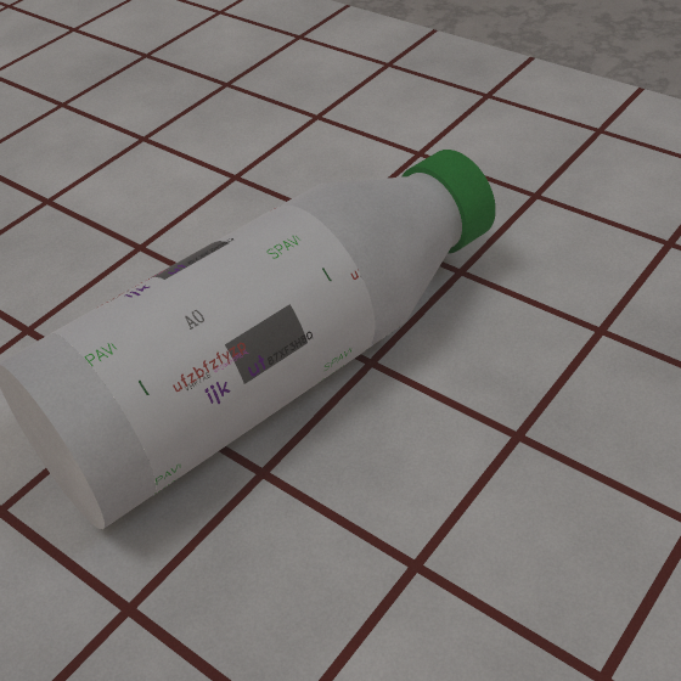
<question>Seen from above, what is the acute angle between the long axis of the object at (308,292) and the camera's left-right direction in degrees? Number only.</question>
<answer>41</answer>
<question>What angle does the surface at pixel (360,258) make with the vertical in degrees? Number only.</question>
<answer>46</answer>
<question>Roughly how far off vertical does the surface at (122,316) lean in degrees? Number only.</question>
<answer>85</answer>
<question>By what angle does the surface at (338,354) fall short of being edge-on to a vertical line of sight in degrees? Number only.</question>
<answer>9</answer>
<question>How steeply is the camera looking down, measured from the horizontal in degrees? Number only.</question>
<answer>45</answer>
